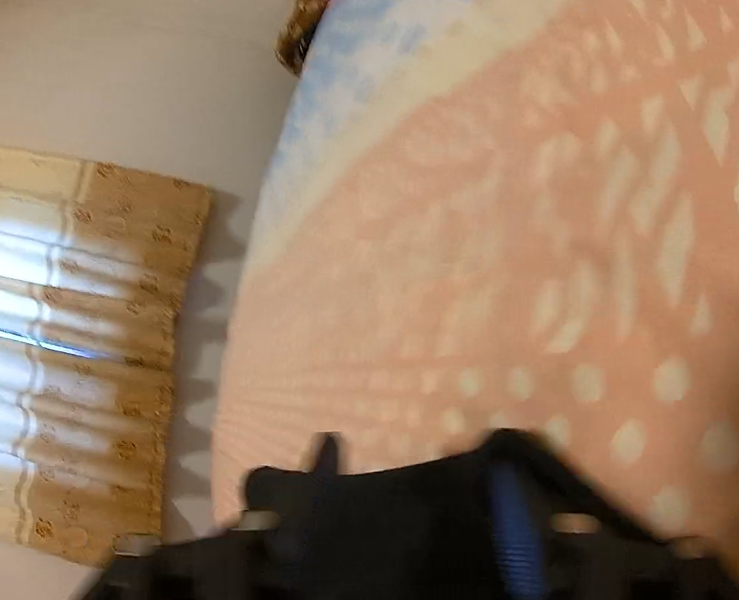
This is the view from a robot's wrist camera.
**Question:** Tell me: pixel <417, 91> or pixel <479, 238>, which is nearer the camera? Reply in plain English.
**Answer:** Pixel <417, 91> and pixel <479, 238> differ in depth, and the closer of them is pixel <479, 238>.

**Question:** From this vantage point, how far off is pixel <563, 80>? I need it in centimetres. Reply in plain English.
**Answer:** Pixel <563, 80> sits 11.7 centimeters from the camera.

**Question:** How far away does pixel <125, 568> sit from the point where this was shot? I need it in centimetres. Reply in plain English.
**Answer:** Seen from the camera, pixel <125, 568> lies at a depth of 5.7 centimeters.

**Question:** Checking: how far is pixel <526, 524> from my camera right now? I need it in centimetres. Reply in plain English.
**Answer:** Pixel <526, 524> is at a depth of 7.0 centimeters.

